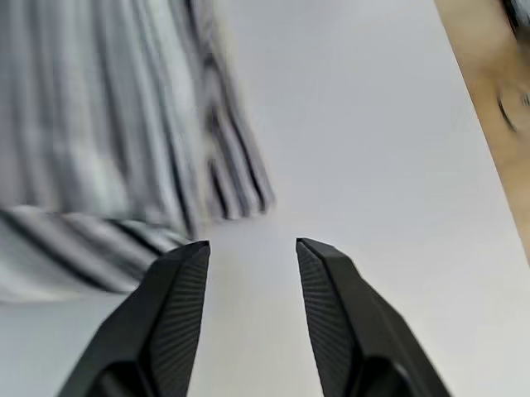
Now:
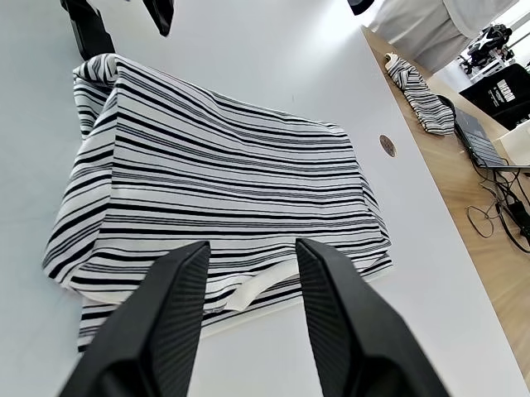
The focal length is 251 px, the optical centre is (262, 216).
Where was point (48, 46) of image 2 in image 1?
out of view
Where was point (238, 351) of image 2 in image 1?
out of view
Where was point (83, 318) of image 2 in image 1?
out of view
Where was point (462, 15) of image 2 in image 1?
out of view
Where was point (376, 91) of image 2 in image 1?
out of view
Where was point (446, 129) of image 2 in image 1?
out of view
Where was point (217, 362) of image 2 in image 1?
out of view
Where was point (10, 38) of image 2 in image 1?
out of view
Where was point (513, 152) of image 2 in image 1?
out of view
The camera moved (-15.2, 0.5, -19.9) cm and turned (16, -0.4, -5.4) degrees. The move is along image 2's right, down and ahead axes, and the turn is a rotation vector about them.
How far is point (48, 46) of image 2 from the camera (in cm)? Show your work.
Match in image 1: out of view, so can't triangulate
Depth ≈ 20.5 cm
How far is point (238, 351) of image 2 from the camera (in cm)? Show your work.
Match in image 1: out of view, so can't triangulate
Depth ≈ 19.0 cm
